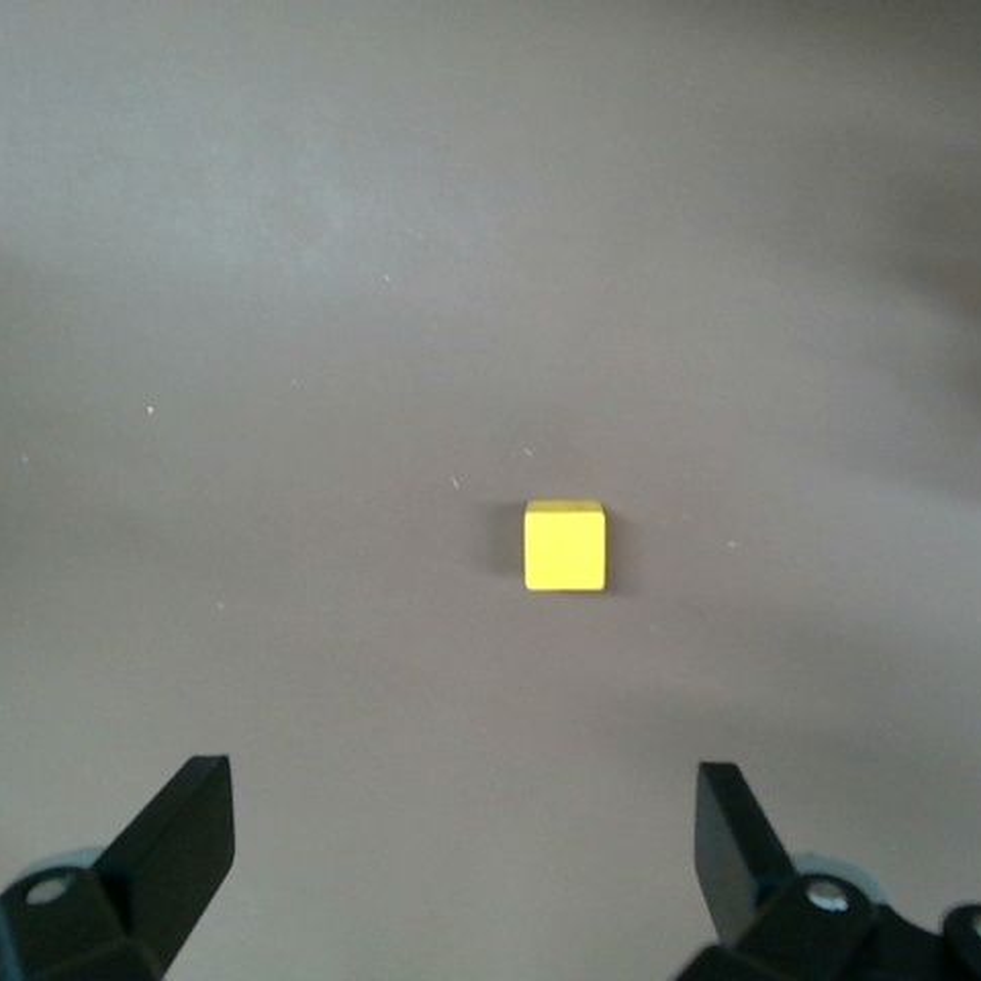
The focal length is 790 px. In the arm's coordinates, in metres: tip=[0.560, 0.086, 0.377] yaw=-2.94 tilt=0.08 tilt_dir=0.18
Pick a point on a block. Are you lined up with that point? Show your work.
Block: at (565, 550)
Going straight down, the gripper lands at: (546, 528)
Gap right in the image ≈ 0.011 m
Gap up in the image ≈ -0.015 m
Image right, in the arm's axes = (cos(yaw), sin(yaw)) = (cos(-2.94), sin(-2.94)) = (-0.980, -0.200)
Image up, in the arm's axes = (-sin(yaw), cos(yaw)) = (0.200, -0.980)
Move = gap right * image right + gap up * image up = 0.011 * (-0.980, -0.200) + (-0.015) * (0.200, -0.980) = (-0.014, 0.012) m
Goal = tip + move = (0.560, 0.086) + (-0.014, 0.012) = (0.546, 0.098) m
Distance to move = sqrt((-0.014)^2 + 0.012^2) = 0.018 m
Lined up (within 0.02 m)? 0.018 < 0.02, so yes
